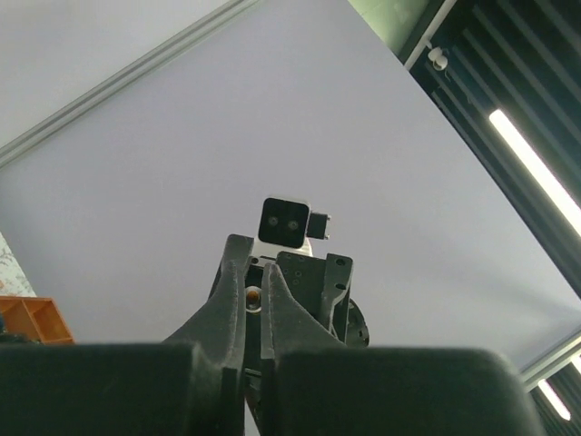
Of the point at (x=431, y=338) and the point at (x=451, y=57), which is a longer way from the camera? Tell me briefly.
The point at (x=451, y=57) is the farther one.
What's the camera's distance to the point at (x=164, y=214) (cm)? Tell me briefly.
That's 85.9 cm.
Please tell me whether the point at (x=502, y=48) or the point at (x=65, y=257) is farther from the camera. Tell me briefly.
The point at (x=502, y=48).
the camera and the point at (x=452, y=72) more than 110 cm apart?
Yes.
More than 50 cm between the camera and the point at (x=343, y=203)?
Yes.
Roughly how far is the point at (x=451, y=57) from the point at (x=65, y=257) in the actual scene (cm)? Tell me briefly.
About 238.8 cm.
